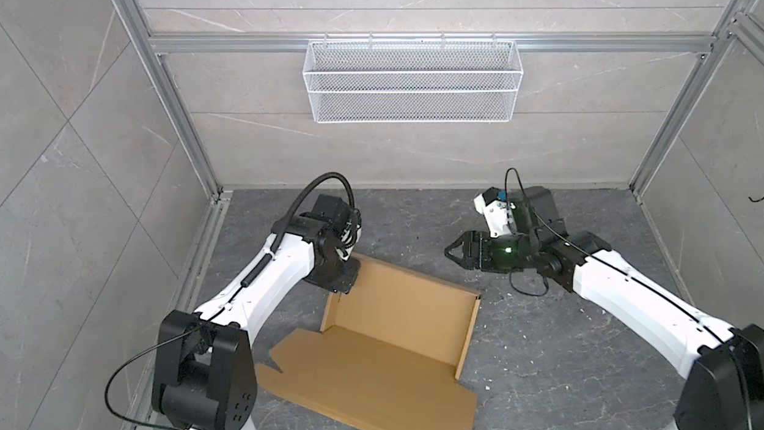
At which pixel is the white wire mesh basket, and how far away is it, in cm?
(345, 80), 91.9 cm
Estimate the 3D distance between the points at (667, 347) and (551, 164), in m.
0.79
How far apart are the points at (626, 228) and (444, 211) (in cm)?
47.1
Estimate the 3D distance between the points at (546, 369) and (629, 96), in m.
0.67
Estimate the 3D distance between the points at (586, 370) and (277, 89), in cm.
91.4
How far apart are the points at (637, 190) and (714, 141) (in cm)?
28.9
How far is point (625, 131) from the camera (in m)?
1.15
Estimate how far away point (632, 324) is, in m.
0.54
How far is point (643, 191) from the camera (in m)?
1.27
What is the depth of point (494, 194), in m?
0.78
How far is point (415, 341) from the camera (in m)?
0.91
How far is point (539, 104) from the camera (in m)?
1.07
